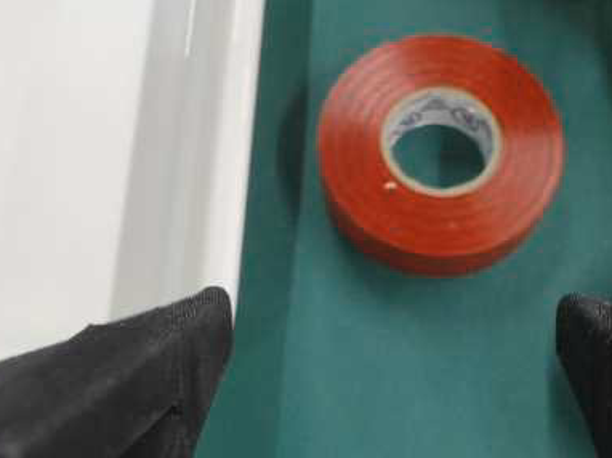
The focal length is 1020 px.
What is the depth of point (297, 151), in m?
0.325
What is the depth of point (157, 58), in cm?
33.3
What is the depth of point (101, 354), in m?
0.123
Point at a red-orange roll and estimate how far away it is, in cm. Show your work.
Location: (415, 82)
Opposite edges: (319, 155), (563, 155)
Apparent size = 563 − 319 = 244 px
Physical size ≈ 7.3 cm
Depth = focal length × physical size / apparent size = 1020 × 7.3 / 244 = 30.5 cm
